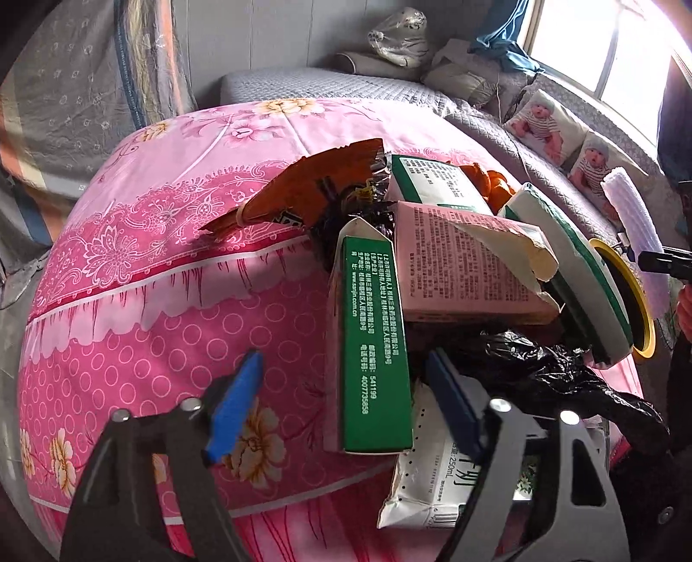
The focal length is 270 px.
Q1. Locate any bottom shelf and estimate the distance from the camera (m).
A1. This photo doesn't show any bottom shelf.

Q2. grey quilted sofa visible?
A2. yes

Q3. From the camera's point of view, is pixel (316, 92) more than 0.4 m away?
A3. yes

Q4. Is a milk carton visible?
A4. yes

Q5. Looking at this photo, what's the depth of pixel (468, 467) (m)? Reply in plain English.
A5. Maybe 0.101 m.

